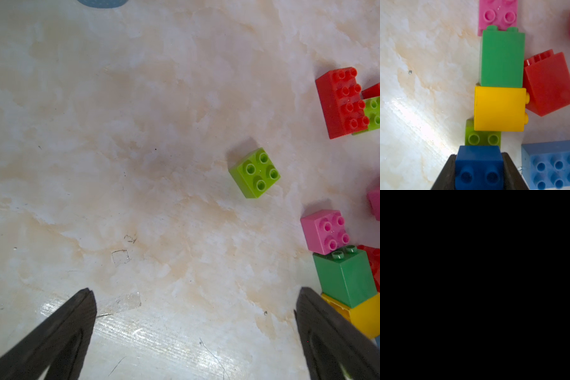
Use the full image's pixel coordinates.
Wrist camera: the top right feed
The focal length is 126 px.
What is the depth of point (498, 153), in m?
0.09
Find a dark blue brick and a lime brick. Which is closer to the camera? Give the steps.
Dark blue brick: at (479, 172), depth ≈ 7.9 cm
Lime brick: at (482, 138), depth ≈ 10.5 cm
Compare the depths: 7.9 < 10.5
Closer: dark blue brick
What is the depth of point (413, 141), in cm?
12.5
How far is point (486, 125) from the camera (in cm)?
9.7
